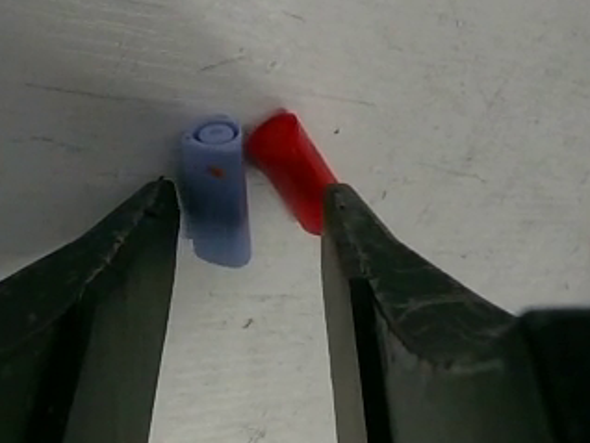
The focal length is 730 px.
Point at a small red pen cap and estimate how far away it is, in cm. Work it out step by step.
Position in the image: (279, 147)
Endpoints: (277, 189), (319, 155)
Size in the image = sqrt((319 - 277)^2 + (189 - 155)^2) = 54 px
Actual size: about 1.1 cm
Depth = focal length * actual size / size in the image = 730 * 1.1 / 54 = 14.9 cm
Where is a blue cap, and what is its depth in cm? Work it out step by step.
Position in the image: (214, 191)
Endpoints: (180, 194), (245, 189)
Size in the image = sqrt((245 - 180)^2 + (194 - 189)^2) = 65 px
Actual size: about 1.3 cm
Depth = focal length * actual size / size in the image = 730 * 1.3 / 65 = 14.6 cm
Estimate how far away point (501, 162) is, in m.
0.20
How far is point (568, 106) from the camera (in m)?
0.20
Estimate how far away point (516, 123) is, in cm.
19.1
